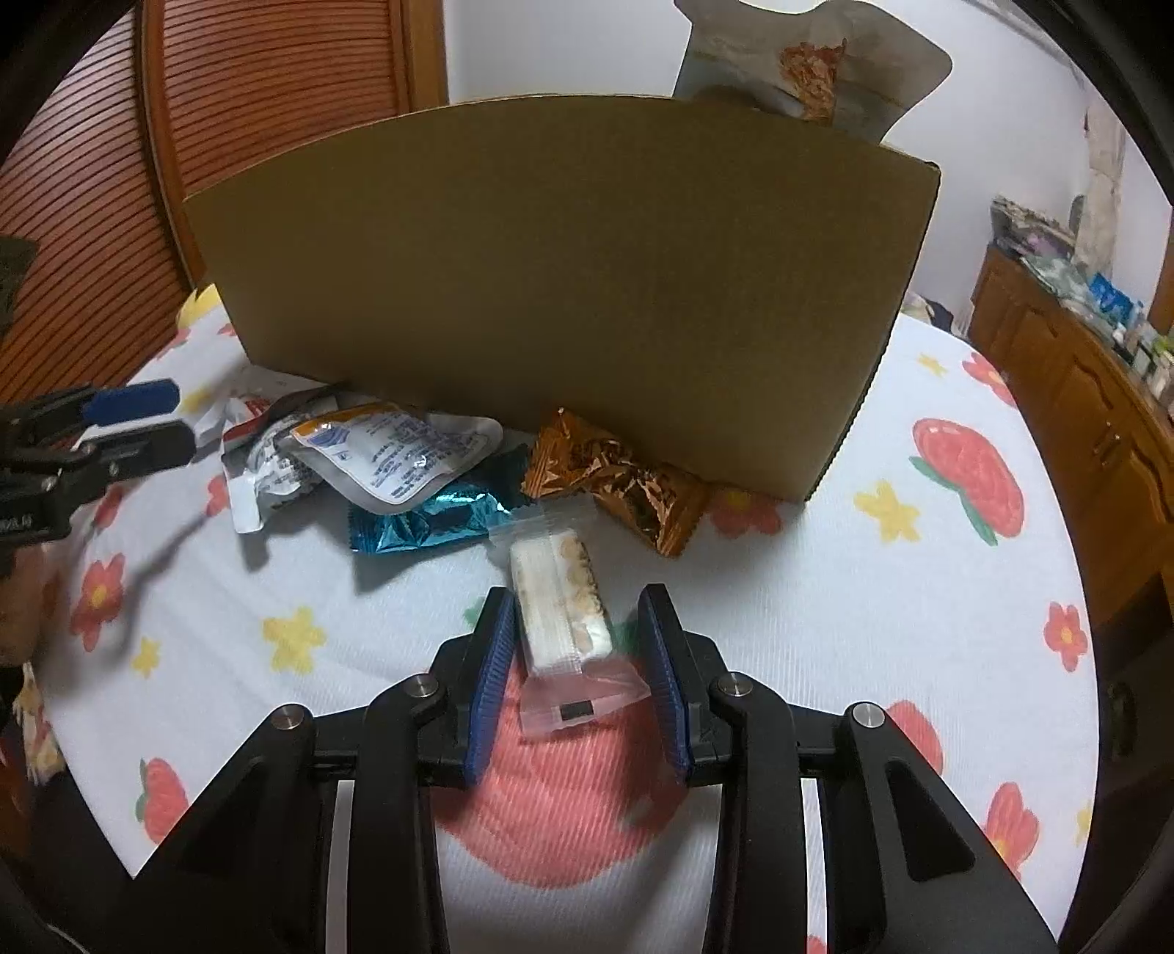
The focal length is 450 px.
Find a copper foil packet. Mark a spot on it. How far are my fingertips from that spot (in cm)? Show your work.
Where the fingertips would meet: at (579, 611), depth ≈ 12.9 cm
Copper foil packet: at (662, 501), depth ≈ 14.0 cm
Ahead = object depth - fingertip depth = 14.0 - 12.9 = 1.1 cm
Right of the fingertips ≈ 2.6 cm
Down from the fingertips ≈ -3.2 cm
Total distance = √(ahead² + right² + down²) = √(1.1² + 2.6² + (-3.2)²) = 4.3 cm
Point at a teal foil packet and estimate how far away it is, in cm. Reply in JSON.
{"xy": [483, 498], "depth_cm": 13.9}
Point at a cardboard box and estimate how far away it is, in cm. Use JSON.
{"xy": [690, 276], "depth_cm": 10.1}
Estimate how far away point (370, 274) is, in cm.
13.4
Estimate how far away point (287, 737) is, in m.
0.05
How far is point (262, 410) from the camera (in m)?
0.17
